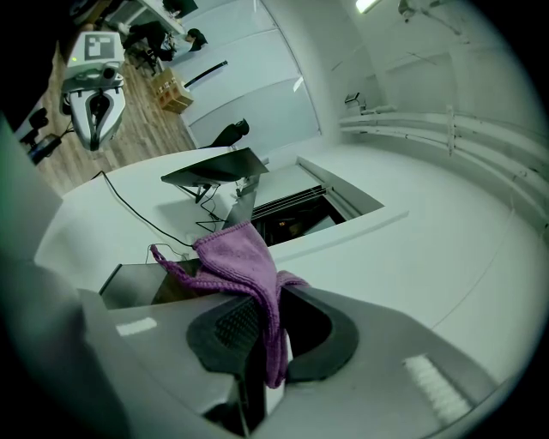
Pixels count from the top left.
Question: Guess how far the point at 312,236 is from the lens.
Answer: About 2.1 feet from the camera.

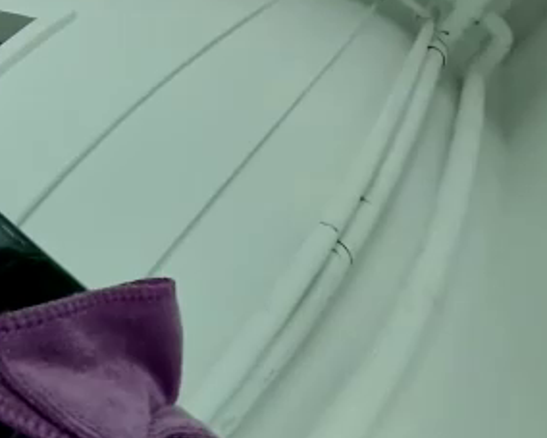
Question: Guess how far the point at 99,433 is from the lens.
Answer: About 0.2 feet from the camera.

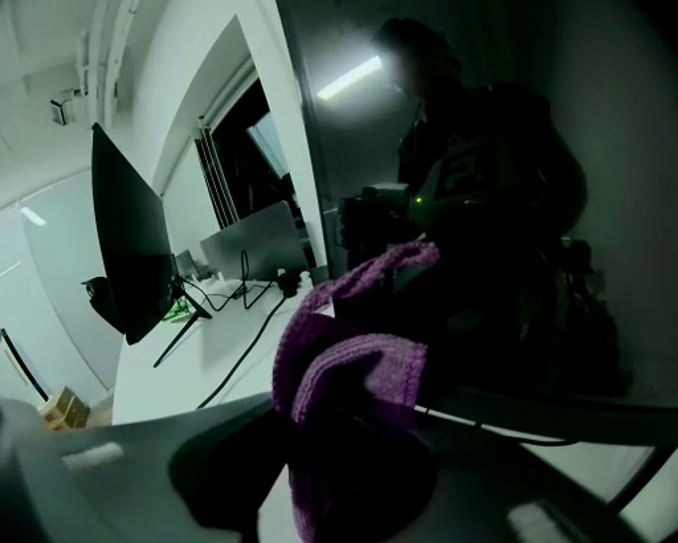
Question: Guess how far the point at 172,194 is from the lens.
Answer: About 4.9 feet from the camera.

